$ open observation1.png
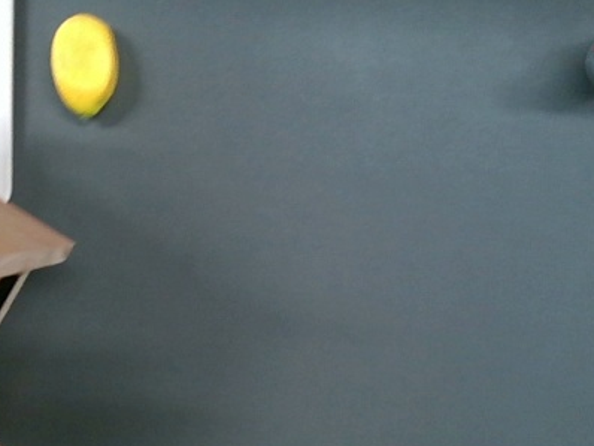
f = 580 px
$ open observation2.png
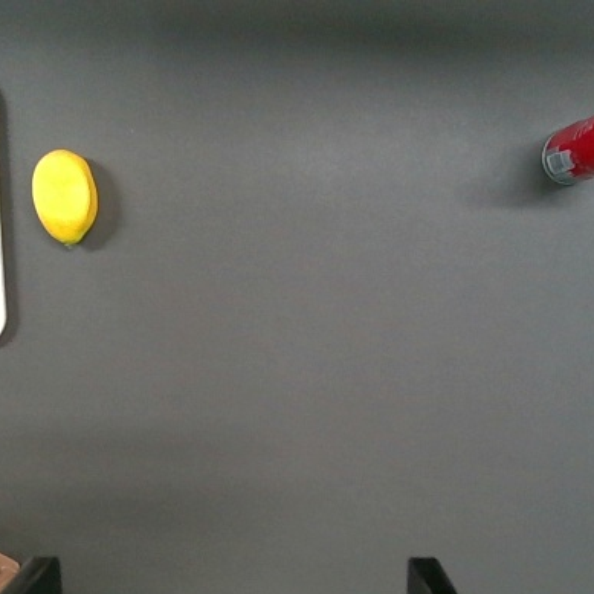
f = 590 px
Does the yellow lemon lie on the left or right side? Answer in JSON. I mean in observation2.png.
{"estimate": "left"}

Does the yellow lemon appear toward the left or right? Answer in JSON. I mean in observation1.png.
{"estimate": "left"}

